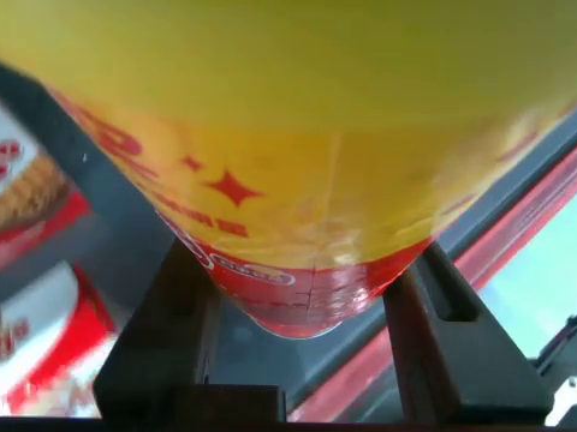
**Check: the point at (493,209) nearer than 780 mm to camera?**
yes

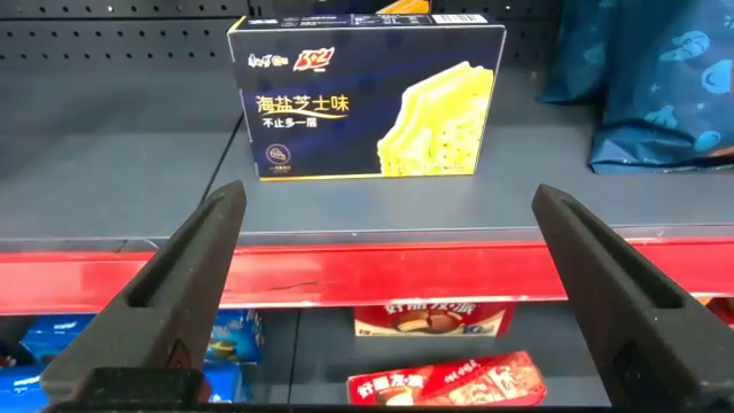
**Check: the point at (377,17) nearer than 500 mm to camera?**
yes

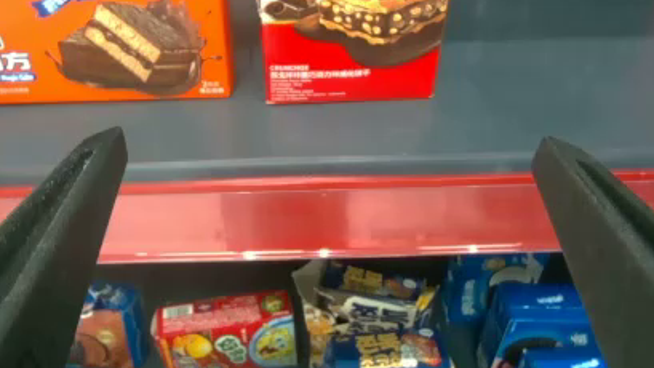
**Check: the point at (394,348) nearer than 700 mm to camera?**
yes

